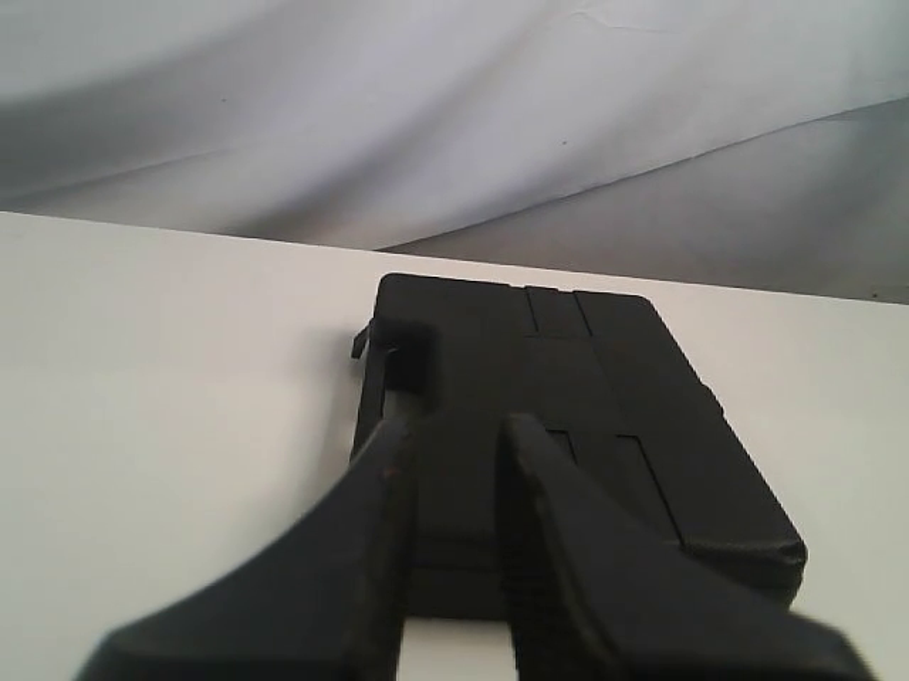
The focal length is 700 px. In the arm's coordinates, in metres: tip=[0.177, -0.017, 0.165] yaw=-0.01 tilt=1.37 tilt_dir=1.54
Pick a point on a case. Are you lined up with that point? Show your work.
Case: pixel (595, 413)
Where the gripper would land if it went straight down: below the picture
Error right in the picture ≈ 0.095 m
Error up in the picture ≈ 0.206 m
Picture right, in the arm's axes = (cos(yaw), sin(yaw)) = (cos(-0.01), sin(-0.01)) = (1.000, -0.010)
Picture up, in the arm's axes = (-sin(yaw), cos(yaw)) = (0.010, 1.000)
Move = error right * picture right + error up * picture up = 0.095 * (1.000, -0.010) + 0.206 * (0.010, 1.000) = (0.097, 0.205) m
Goal = tip + move = (0.177, -0.017) + (0.097, 0.205) = (0.274, 0.188) m
Distance to move = sqrt(0.097^2 + 0.205^2) = 0.227 m
Lined up (within 0.02 m)? 0.227 >= 0.02, so no
